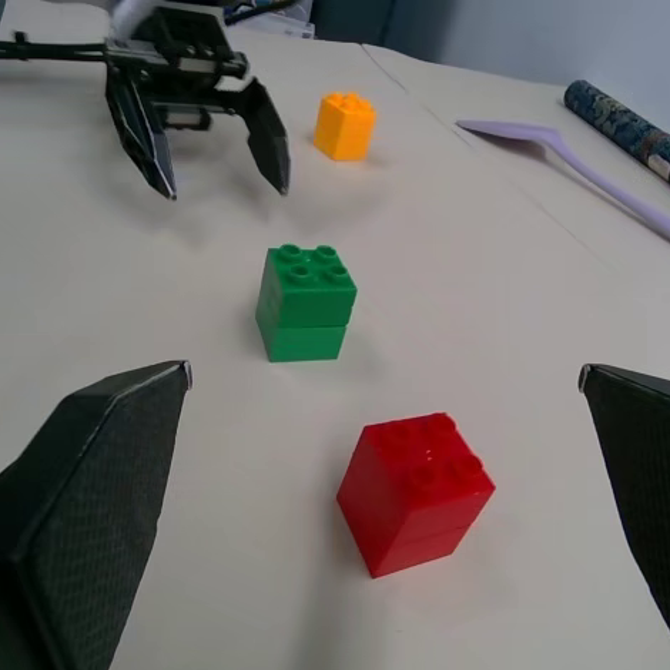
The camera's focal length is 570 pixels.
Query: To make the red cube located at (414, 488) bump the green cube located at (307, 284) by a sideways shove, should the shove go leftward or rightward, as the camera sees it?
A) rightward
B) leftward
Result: B
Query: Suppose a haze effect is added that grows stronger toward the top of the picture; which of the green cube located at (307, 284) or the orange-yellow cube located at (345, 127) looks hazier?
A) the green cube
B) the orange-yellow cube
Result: B
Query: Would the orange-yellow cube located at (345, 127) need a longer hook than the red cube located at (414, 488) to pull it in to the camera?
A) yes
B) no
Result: A
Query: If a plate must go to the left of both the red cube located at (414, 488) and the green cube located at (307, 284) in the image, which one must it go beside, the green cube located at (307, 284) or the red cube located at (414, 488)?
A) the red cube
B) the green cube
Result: B
